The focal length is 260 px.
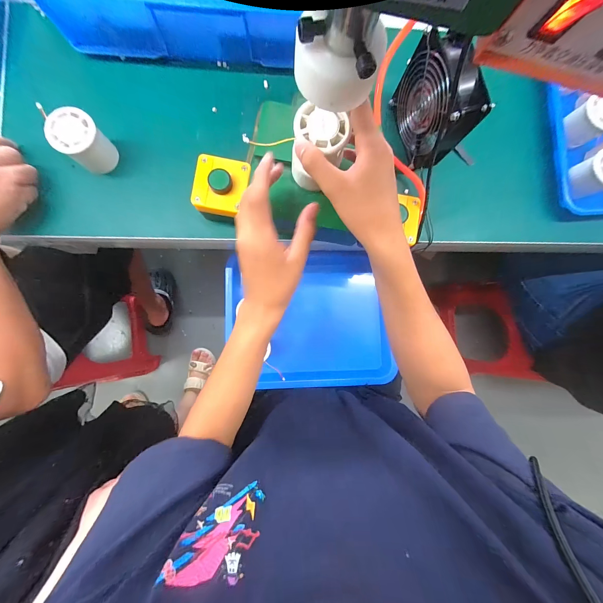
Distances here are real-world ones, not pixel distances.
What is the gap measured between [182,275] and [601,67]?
3.602ft

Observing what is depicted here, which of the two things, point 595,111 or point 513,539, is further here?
point 595,111

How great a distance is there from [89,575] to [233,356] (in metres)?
0.203

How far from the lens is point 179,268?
1.022 metres

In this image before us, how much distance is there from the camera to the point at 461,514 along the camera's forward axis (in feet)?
0.691

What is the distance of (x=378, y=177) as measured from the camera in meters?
0.248

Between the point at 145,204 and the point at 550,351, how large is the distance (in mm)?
1033

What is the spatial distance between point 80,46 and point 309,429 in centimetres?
63.2

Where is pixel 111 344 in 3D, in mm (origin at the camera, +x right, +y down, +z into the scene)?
(-746, 170, 1035)

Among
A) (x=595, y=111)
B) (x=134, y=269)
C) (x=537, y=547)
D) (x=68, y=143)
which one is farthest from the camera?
(x=134, y=269)

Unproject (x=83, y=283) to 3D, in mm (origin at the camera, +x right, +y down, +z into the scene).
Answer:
(-489, -40, 591)

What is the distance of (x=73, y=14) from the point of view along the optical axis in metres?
0.334

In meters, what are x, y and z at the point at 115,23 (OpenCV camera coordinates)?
(-0.247, -0.368, 0.349)

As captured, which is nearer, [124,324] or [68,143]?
[68,143]

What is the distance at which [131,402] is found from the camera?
0.667m

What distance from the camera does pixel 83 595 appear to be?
17.9 centimetres

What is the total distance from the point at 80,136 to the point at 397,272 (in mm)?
419

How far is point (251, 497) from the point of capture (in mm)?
269

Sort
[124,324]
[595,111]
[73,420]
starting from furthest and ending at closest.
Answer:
1. [124,324]
2. [73,420]
3. [595,111]

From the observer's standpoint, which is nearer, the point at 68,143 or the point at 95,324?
the point at 68,143

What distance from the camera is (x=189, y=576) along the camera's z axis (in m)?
0.197

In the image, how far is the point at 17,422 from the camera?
503mm

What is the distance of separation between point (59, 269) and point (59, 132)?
0.322 m
